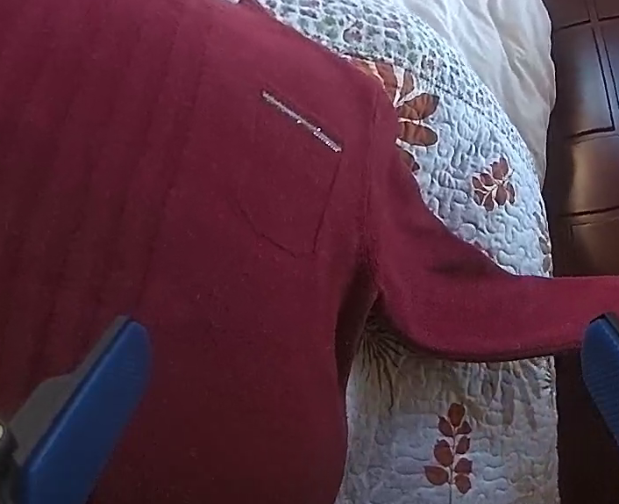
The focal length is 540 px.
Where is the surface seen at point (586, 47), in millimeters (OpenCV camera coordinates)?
(714, -509, 1181)

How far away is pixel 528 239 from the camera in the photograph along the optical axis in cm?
67.9

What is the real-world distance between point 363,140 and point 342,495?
35.3 cm

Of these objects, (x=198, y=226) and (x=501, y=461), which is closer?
(x=198, y=226)

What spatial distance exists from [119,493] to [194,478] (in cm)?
5.1

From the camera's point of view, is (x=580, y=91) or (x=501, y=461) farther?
(x=580, y=91)

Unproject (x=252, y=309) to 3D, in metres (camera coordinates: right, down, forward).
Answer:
(-0.038, 0.038, 0.355)

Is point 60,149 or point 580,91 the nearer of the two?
point 60,149

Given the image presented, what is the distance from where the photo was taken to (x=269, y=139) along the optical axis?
0.377 metres

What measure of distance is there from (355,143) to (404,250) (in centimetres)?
13.5

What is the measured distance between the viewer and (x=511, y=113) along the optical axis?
1021mm

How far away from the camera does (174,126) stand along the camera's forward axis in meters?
0.321

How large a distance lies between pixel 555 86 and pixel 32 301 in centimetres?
121.6

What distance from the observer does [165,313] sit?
30.6 cm

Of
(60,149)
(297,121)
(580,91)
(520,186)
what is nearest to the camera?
(60,149)

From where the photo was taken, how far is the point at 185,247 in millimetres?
319

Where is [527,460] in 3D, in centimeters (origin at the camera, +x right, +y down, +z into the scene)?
(25.8, 26.7, 59.4)

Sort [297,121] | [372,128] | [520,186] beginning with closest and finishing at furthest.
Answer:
[297,121] → [372,128] → [520,186]

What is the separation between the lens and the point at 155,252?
305 millimetres

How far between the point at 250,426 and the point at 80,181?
7.45 inches

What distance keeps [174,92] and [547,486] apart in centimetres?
66.2

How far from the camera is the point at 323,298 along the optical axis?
42.0cm

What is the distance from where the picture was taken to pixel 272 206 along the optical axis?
37.2 cm
